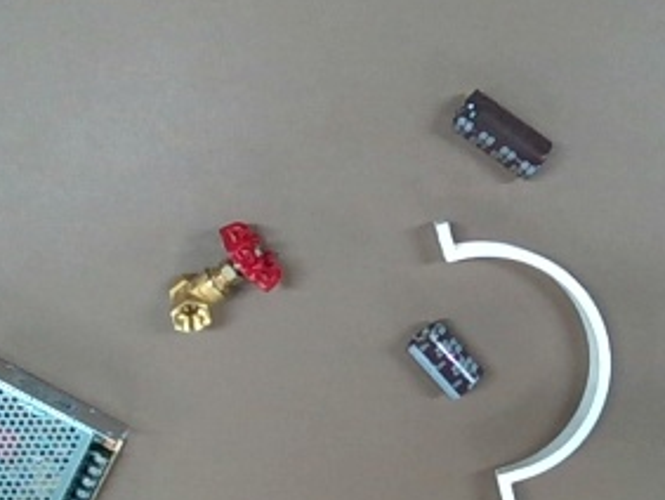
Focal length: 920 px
> From this vantage point, how far off is the surface at (36, 149) in centimetres? Digits only.
61.9
> From this vantage point, how far off is the surface at (519, 182) in centimetres? Digits only.
61.2
> From this vantage point, how far off is the surface at (534, 102) in centimetres? Digits only.
60.9
